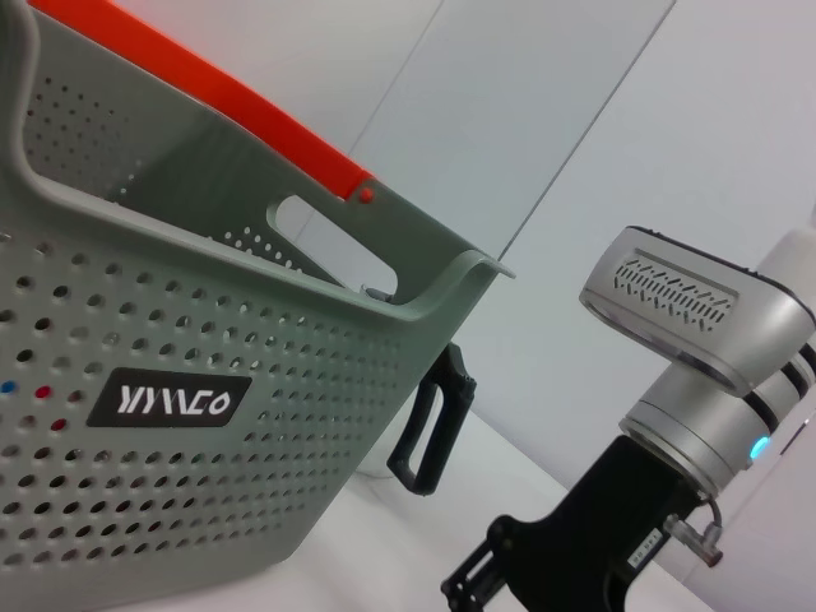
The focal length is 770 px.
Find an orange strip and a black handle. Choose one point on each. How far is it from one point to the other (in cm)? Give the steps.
Orange strip: at (97, 19), depth ≈ 42.2 cm
Black handle: at (449, 376), depth ≈ 54.3 cm
Offset in the image plane ≈ 28.3 cm
Depth offset = 54.3 - 42.2 = 12.1 cm
Total distance = sqrt(offset in the image plane^2 + depth offset^2) = sqrt(28.3^2 + 12.1^2) = 30.8 cm
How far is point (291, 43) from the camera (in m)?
0.534
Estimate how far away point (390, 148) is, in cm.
67.7
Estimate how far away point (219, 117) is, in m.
0.491
